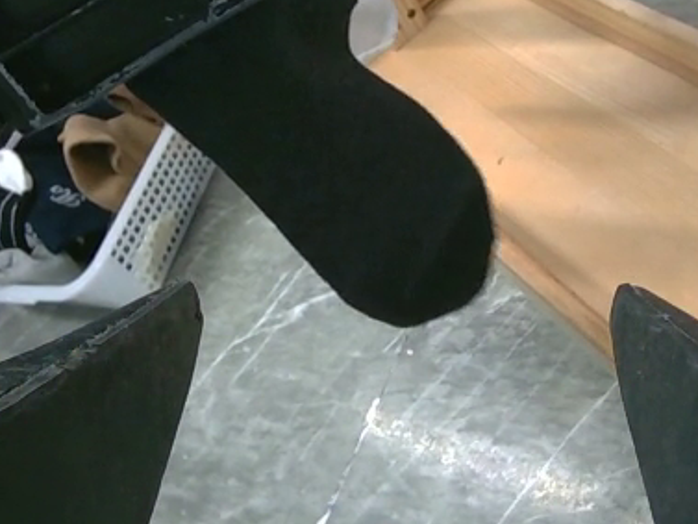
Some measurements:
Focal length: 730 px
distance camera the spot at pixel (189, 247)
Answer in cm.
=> approximately 75.9 cm
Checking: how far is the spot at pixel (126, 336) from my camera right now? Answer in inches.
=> approximately 4.8 in
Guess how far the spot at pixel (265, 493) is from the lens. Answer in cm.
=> approximately 57.1 cm
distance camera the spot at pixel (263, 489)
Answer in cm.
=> approximately 57.3 cm
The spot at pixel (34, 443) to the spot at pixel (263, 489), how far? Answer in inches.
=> approximately 19.7 in
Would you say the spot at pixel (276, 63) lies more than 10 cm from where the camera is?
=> yes
